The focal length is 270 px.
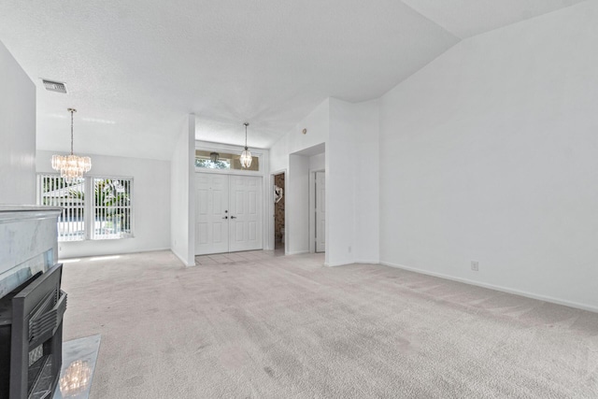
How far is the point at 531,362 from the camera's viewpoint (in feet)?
6.59

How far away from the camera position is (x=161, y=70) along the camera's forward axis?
3908mm

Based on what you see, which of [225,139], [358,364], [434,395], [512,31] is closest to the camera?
[434,395]

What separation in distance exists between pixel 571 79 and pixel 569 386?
3.27 m

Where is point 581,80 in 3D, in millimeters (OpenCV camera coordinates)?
(3193, -1341, 3080)

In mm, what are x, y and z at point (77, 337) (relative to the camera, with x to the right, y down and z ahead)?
(-1955, 1218, 2402)

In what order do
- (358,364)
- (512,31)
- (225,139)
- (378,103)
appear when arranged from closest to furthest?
1. (358,364)
2. (512,31)
3. (378,103)
4. (225,139)

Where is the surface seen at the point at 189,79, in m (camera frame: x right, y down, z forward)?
(-1.69, -1.84, 4.19)

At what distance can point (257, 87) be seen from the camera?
460cm

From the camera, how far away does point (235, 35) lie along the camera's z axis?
134 inches

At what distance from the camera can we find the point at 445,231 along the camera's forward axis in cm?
439

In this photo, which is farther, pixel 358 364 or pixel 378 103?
pixel 378 103

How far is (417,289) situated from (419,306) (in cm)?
71

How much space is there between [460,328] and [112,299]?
13.0 ft

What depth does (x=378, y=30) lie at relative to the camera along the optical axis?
3.66 m

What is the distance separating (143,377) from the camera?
72.5 inches

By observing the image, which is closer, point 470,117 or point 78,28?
point 78,28

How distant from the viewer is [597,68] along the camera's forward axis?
298 centimetres

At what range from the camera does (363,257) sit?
18.1 ft

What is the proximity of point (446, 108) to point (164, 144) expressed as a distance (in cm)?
607

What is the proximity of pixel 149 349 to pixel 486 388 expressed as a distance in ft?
7.99

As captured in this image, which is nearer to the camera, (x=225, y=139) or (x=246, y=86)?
(x=246, y=86)

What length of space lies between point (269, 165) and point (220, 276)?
3733 mm
